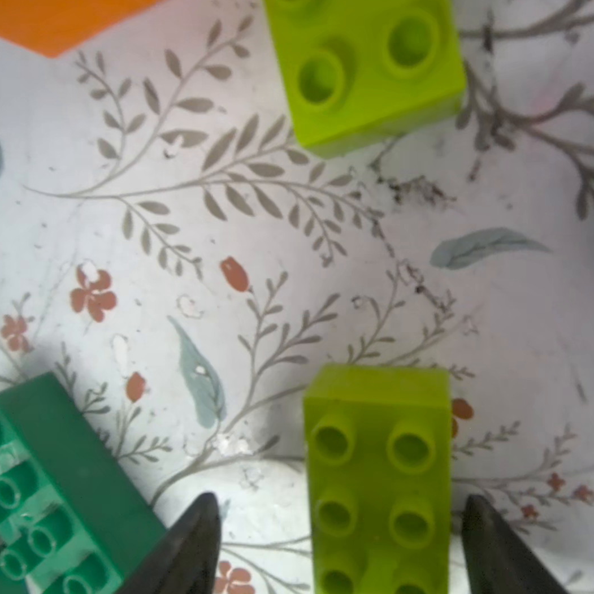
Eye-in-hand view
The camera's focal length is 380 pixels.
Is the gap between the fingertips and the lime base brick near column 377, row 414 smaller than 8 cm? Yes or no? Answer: yes
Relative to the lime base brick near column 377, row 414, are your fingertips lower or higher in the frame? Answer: lower
